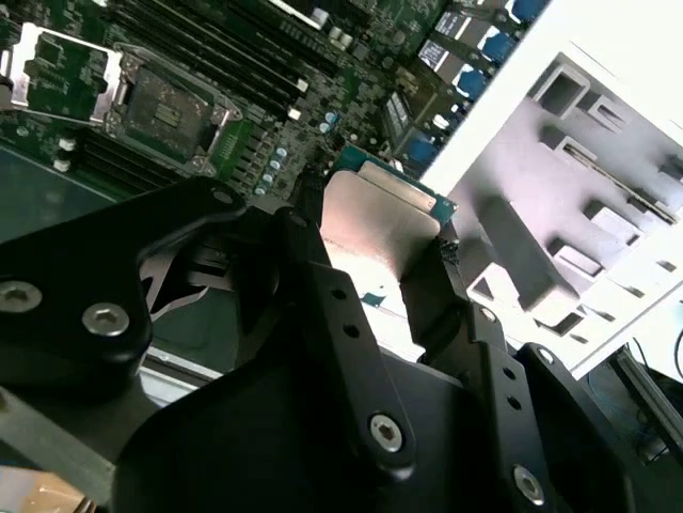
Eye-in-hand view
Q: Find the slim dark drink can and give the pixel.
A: I don't see the slim dark drink can anywhere in the frame.
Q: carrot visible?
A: nope
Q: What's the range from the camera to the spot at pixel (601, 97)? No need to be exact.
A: around 0.32 m
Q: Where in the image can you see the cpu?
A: (368, 229)
